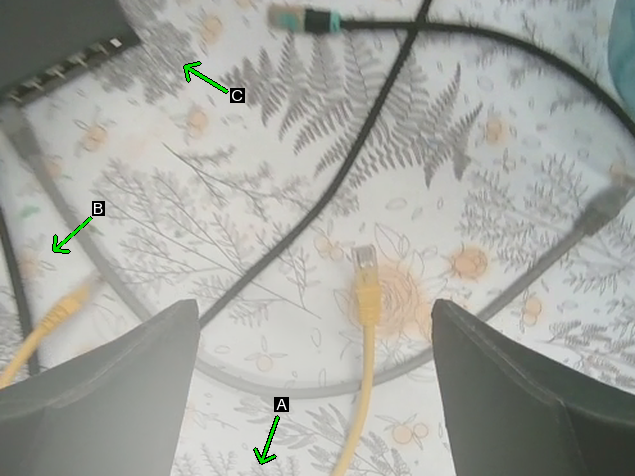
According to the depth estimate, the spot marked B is 29.6cm from the camera.
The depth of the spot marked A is 28.5cm.
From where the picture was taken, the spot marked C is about 30.6cm away.
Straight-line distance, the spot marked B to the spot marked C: 13.5cm.
